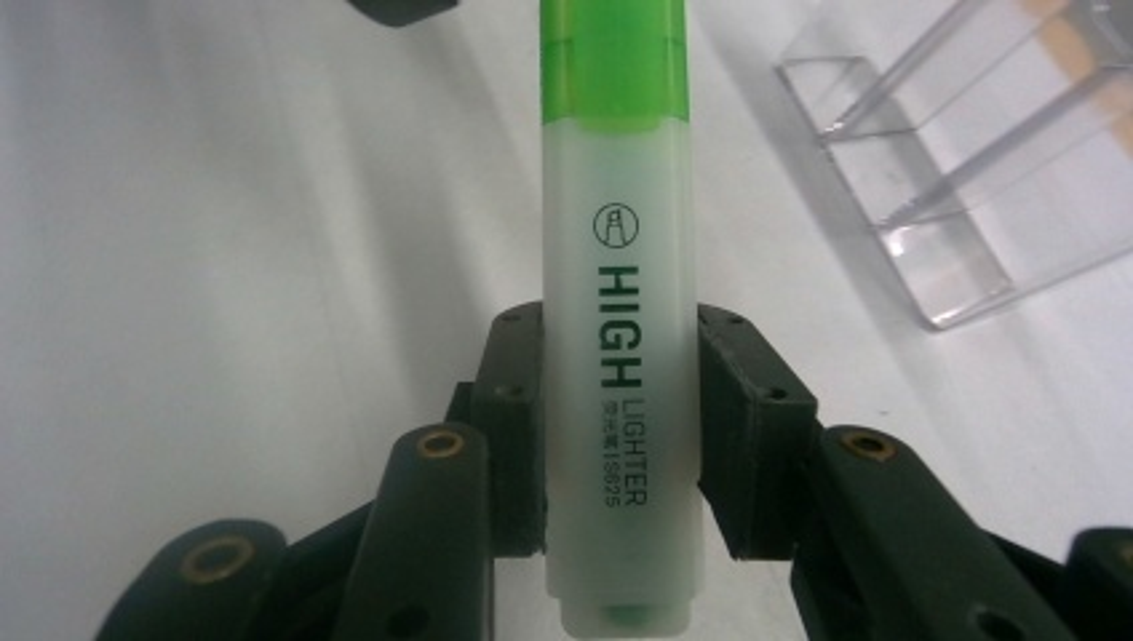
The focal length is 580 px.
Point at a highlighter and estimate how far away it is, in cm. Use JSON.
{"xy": [621, 361], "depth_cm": 7.8}
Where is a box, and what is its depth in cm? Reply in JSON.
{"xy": [992, 174], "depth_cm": 17.9}
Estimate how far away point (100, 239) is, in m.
0.139
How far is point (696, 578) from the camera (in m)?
0.083
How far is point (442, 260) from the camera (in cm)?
16.3
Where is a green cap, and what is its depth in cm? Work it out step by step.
Pixel: (610, 60)
Endpoints: (541, 66), (685, 66)
Size in pixels = 685 - 541 = 144 px
Actual size ~ 2.0 cm
Distance from the camera = focal length * actual size / size in pixels = 580 * 2.0 / 144 = 8.1 cm
